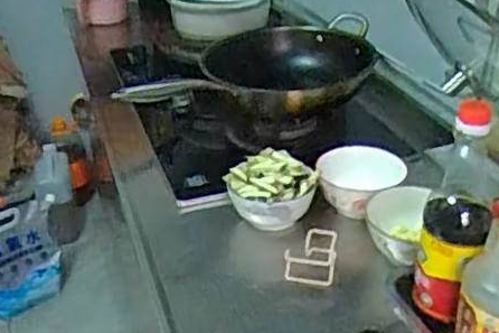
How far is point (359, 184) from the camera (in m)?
0.99
